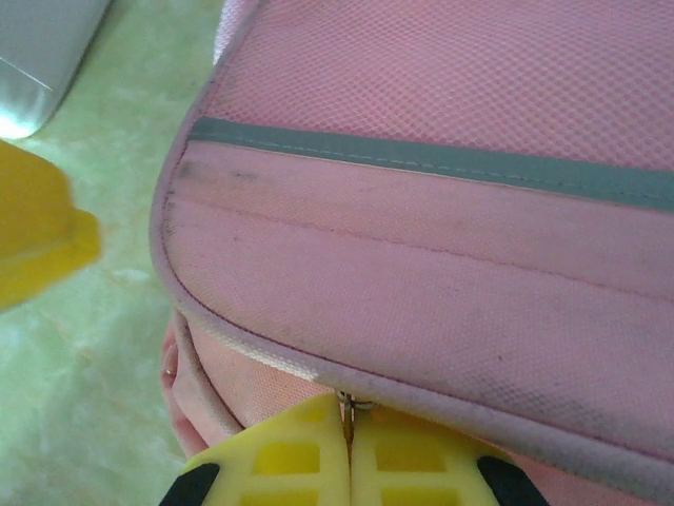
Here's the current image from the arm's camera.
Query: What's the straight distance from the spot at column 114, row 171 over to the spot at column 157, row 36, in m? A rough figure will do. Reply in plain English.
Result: distance from the spot at column 114, row 171 to the spot at column 157, row 36 is roughly 0.11 meters
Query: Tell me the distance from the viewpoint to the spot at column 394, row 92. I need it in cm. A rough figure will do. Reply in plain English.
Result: The distance between the lens and the spot at column 394, row 92 is 11 centimeters.
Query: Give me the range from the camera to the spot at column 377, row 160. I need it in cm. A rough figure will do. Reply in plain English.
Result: The camera sees the spot at column 377, row 160 at a depth of 11 centimeters.
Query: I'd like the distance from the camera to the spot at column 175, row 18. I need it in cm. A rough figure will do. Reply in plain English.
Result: In camera coordinates, the spot at column 175, row 18 has a depth of 31 centimeters.
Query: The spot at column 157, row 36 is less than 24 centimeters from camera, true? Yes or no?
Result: No
